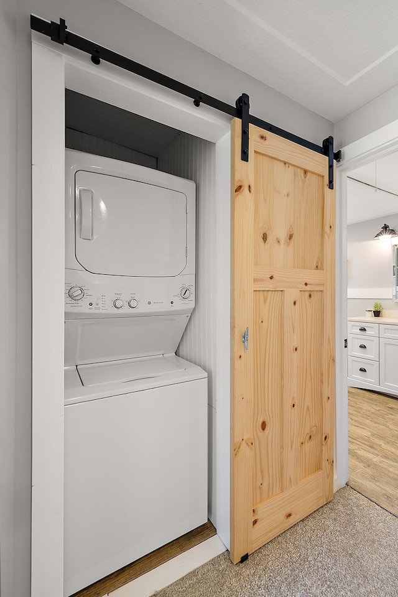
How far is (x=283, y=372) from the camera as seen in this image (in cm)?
159

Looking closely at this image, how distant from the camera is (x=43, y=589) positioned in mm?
1035

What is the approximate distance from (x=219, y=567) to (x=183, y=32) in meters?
2.40

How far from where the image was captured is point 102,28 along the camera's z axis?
112cm

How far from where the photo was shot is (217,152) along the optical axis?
1.52 metres

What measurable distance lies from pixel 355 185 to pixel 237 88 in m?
2.23

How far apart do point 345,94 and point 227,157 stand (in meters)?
0.85

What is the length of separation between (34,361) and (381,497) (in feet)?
7.10

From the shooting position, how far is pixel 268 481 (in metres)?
1.55

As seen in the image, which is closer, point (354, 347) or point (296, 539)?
point (296, 539)

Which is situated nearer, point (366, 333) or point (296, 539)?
point (296, 539)

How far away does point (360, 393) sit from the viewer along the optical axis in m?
3.80

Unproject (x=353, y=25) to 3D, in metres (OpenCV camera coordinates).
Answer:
(0.65, -1.15, 1.24)

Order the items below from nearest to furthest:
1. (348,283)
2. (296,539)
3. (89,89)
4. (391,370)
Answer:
(89,89), (296,539), (391,370), (348,283)

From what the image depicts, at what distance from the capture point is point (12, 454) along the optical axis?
39.9 inches

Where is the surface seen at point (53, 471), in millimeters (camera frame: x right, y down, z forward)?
(-517, 612, 1049)

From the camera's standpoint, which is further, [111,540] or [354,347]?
[354,347]

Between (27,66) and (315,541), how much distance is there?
7.93 ft

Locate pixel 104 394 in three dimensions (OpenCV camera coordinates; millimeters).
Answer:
(-405, 410, 1262)

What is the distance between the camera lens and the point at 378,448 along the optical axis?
244 centimetres

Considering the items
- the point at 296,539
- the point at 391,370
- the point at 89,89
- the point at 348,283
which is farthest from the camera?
the point at 348,283

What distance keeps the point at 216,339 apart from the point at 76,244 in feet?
2.67

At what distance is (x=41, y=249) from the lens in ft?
3.32
